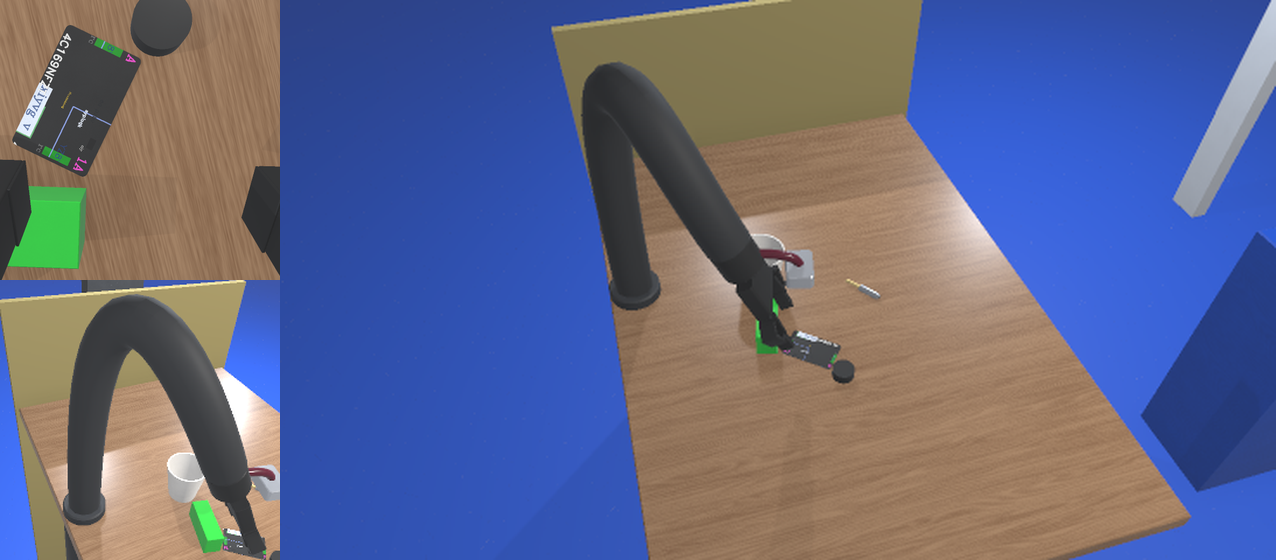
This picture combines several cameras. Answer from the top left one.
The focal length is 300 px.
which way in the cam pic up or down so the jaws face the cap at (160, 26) Move the hand up.
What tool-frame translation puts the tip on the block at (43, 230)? Go 0.044 m left, 0.051 m down and 0.036 m forward.
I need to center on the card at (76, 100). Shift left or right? Left!
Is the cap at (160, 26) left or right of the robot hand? The cap at (160, 26)? right.
